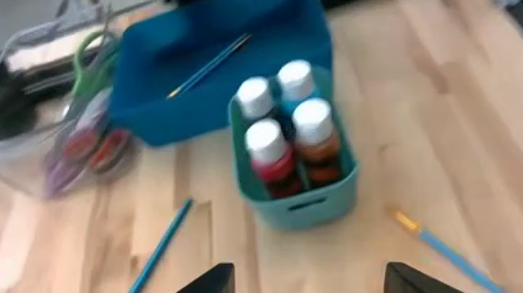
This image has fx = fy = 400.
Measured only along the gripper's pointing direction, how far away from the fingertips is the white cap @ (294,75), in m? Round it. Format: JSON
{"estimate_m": 0.25}
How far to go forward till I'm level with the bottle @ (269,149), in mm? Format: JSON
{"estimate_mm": 199}
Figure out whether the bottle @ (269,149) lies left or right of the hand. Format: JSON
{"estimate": "left"}
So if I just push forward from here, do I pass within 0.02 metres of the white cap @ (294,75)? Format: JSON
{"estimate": false}
